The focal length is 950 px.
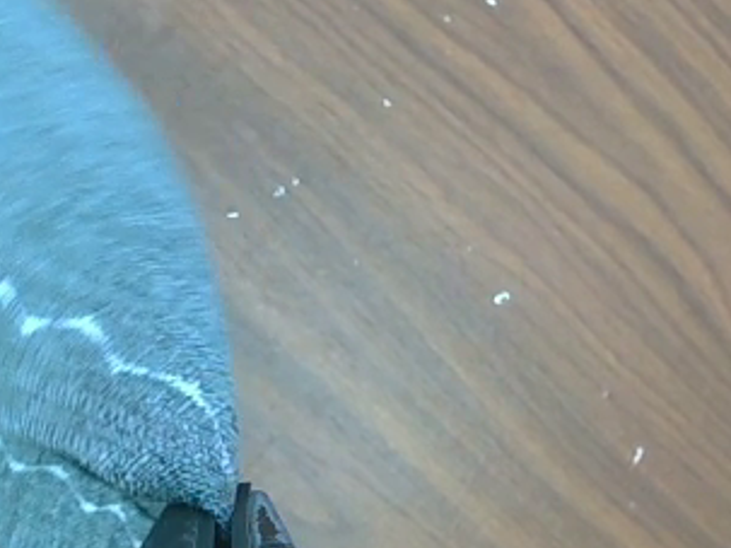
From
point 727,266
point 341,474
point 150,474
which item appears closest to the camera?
point 150,474

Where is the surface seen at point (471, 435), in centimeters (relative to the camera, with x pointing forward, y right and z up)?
(37.7, 4.1, -6.4)

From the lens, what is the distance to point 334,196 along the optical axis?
1.196 feet

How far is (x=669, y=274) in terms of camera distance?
39.8cm

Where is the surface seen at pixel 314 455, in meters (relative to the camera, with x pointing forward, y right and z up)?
(0.362, -0.020, -0.070)

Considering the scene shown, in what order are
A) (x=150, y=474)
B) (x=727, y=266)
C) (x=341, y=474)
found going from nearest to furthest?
(x=150, y=474)
(x=341, y=474)
(x=727, y=266)

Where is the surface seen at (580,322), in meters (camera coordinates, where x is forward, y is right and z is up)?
(0.389, 0.083, -0.020)

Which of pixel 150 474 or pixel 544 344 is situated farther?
pixel 544 344

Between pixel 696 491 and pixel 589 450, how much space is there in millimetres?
50

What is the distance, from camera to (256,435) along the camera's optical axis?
356mm

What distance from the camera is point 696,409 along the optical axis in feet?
1.31

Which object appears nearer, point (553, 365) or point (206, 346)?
point (206, 346)

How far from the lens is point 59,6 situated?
0.34 m

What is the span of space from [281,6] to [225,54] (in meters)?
0.03

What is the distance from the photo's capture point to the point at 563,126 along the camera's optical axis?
387 millimetres

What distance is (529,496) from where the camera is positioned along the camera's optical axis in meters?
0.38

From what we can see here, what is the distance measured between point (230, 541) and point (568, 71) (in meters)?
0.31

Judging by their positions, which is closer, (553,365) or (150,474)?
(150,474)

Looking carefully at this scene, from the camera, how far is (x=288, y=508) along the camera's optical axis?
359mm

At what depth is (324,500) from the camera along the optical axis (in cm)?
36.3

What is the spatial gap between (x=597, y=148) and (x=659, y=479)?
13.5cm

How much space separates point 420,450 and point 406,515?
0.03 m

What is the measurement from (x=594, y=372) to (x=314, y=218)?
0.420 feet
